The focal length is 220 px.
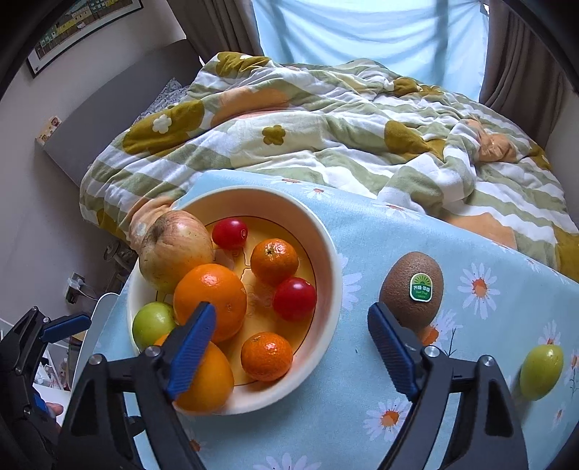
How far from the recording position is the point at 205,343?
0.323 ft

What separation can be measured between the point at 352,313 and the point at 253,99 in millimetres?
714

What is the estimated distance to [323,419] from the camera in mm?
132

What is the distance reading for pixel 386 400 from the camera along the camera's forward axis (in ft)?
0.424

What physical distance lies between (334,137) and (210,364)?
1.904 feet

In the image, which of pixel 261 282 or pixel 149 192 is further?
pixel 149 192

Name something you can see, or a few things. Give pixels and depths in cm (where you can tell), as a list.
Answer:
- rumpled flowered quilt [325, 119]: 52.4 cm
- green fruit [541, 370]
- cream bowl [327, 253]: 16.0 cm
- kiwi [413, 289]: 13.4 cm
- old apple [173, 249]: 15.0 cm
- curtained window [362, 28]

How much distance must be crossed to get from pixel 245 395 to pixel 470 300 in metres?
0.204

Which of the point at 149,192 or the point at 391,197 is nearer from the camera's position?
the point at 391,197

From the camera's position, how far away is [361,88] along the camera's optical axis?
2.131 ft

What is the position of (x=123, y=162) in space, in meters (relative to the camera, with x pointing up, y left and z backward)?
(0.307, 0.610, -0.597)

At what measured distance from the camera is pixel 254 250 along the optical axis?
173 mm

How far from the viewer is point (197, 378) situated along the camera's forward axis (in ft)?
0.321

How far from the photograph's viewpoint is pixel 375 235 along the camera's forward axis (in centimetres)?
19.8

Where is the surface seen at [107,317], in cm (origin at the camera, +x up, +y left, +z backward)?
(-8.4, 21.7, -18.7)

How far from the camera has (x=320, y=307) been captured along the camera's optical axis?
0.160 meters

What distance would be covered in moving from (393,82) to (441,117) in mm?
278

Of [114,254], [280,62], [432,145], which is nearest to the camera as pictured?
[432,145]
